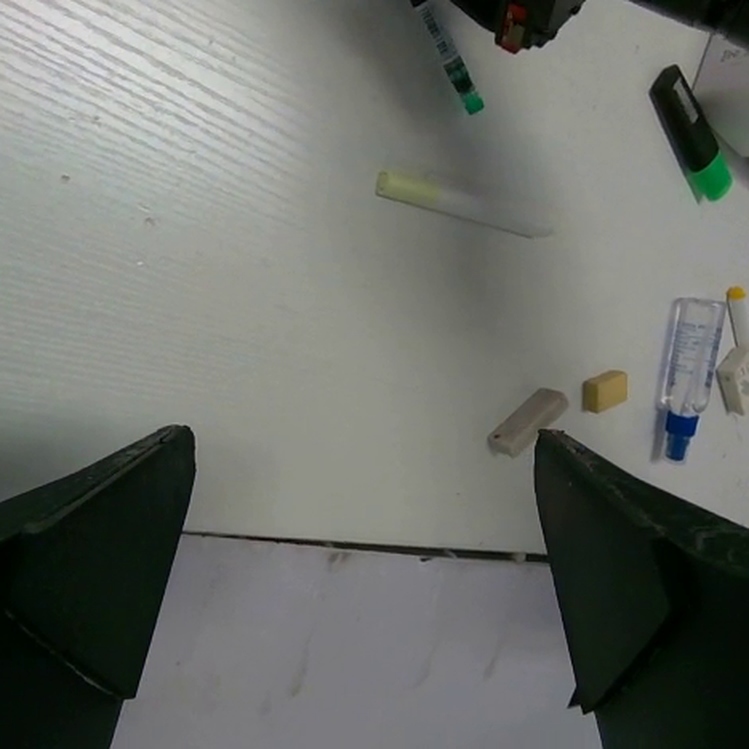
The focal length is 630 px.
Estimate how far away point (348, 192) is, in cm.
30.8
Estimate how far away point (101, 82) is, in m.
0.240
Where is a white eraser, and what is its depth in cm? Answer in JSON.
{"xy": [738, 372], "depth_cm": 53.3}
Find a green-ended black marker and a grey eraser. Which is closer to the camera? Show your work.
Green-ended black marker: at (444, 45), depth ≈ 31.0 cm
Grey eraser: at (543, 408), depth ≈ 40.0 cm
Compare the depths: 31.0 < 40.0
Answer: green-ended black marker
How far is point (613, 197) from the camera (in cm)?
41.7
